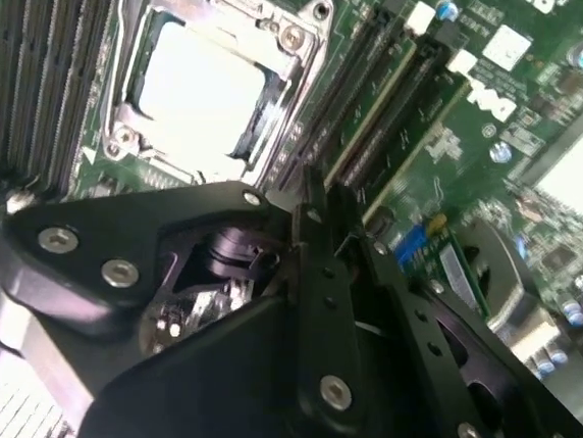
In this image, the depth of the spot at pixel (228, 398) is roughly 6 cm.
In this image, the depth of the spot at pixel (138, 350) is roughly 7 cm.
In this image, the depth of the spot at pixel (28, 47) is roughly 16 cm.
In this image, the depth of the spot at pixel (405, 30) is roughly 14 cm.
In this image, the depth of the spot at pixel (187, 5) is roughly 14 cm.
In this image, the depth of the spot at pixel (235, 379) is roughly 7 cm.
